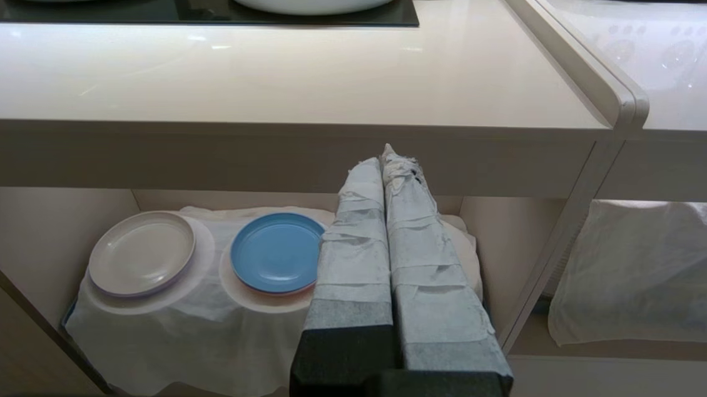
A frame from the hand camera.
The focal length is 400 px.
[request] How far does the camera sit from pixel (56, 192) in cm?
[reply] Approx. 68.0 cm.
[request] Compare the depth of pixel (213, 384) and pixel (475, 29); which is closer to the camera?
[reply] Pixel (475, 29).
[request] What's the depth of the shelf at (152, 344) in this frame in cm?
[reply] Approx. 68.2 cm.
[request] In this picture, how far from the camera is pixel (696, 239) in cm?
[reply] Approx. 64.1 cm.
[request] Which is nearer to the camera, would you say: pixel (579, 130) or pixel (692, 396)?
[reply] Pixel (579, 130).
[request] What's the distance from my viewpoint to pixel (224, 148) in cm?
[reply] Approx. 40.6 cm.
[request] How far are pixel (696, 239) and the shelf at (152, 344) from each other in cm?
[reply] Approx. 90.8 cm.
